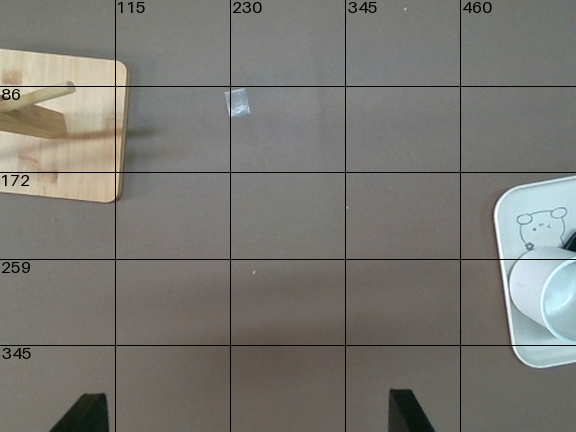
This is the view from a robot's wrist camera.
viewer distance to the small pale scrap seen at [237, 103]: 0.541 m.
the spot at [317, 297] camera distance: 0.558 m.
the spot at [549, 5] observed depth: 0.538 m.
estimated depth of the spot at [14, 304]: 0.554 m.
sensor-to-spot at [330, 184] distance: 0.549 m.
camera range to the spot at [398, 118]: 0.545 m.
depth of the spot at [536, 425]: 0.574 m.
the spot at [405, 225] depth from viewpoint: 0.554 m.
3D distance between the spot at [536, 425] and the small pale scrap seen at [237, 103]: 0.525 m.
